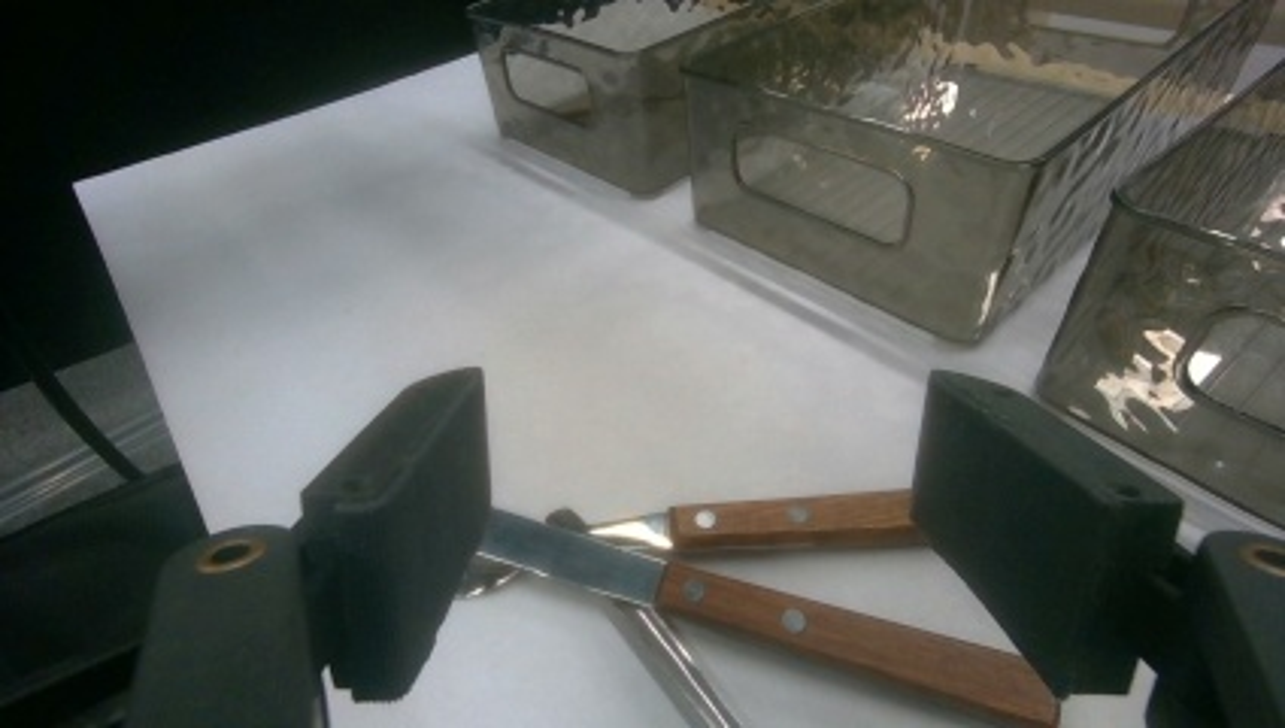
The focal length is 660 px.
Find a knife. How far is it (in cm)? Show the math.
Position in the image: (980, 677)
Edge pixels: (766, 640), (782, 591)
Apparent span = √((782 - 766)² + (640 - 591)²) = 52 px
Physical span ≈ 1.3 cm
Depth = focal length · physical span / apparent span = 660 · 1.3 / 52 = 16.5 cm
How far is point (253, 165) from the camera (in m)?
0.434
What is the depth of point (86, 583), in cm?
26.7
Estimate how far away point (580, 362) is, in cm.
26.6
